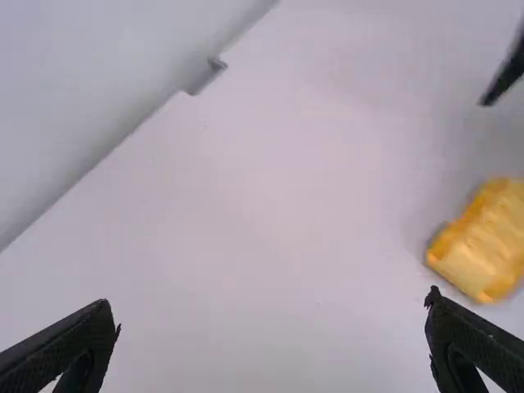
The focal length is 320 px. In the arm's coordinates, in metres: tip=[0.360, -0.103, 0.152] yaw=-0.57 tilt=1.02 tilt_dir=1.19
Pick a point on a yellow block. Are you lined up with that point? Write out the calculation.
Yellow block: pixel (477, 251)
Going straight down, the gripper lands at: (341, 359)
Offset right in the image ≈ 0.105 m
Offset up in the image ≈ 0.062 m
Image right, in the arm's axes = (cos(yaw), sin(yaw)) = (cos(-0.57), sin(-0.57)) = (0.842, -0.540)
Image up, in the arm's axes = (-sin(yaw), cos(yaw)) = (0.540, 0.842)
Move = offset right × image right + offset up × image up = 0.105 × (0.842, -0.540) + 0.062 × (0.540, 0.842) = (0.122, -0.004) m
Target = tip + move = (0.360, -0.103) + (0.122, -0.004) = (0.482, -0.107) m
Distance to move = √(0.122² + (-0.004)²) = 0.122 m
Lined up (within 0.02 m)? 0.122 ≥ 0.02, so no
